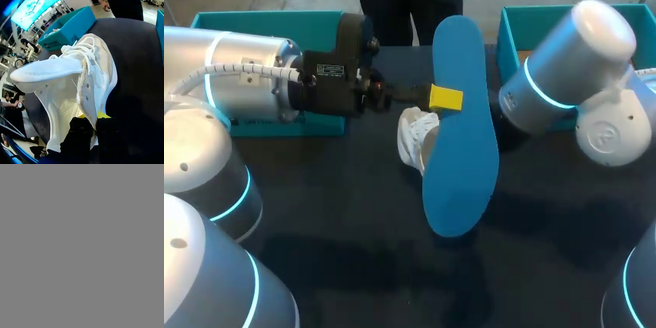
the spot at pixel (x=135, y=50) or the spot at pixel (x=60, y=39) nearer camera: the spot at pixel (x=135, y=50)
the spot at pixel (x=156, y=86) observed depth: 13.1 centimetres
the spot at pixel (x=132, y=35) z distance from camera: 21.4 centimetres
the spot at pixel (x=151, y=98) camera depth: 13.2 centimetres
